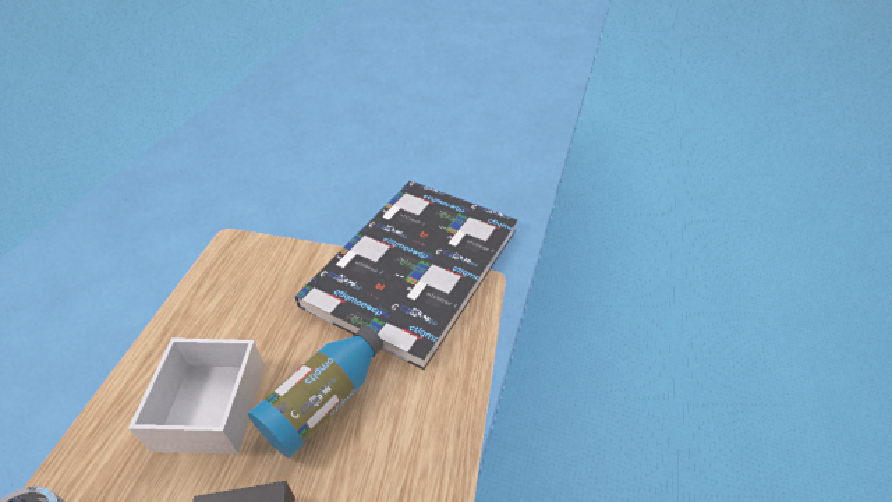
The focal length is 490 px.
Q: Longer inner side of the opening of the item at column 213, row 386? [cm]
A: 8.2
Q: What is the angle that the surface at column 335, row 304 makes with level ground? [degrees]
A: 1
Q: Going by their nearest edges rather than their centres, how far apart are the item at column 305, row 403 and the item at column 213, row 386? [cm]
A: 1.0
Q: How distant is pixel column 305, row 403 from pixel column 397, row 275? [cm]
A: 19.1
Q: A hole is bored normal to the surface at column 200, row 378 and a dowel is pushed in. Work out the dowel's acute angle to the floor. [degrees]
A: 90
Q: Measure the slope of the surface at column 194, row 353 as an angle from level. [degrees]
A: 90
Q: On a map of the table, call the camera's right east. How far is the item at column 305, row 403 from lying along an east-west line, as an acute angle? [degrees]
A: 53
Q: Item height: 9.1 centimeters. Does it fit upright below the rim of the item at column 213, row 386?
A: Nope.
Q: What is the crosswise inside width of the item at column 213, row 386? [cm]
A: 7.1
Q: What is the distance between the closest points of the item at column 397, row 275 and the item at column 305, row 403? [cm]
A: 0.5
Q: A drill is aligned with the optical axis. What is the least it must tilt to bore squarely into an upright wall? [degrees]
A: 45
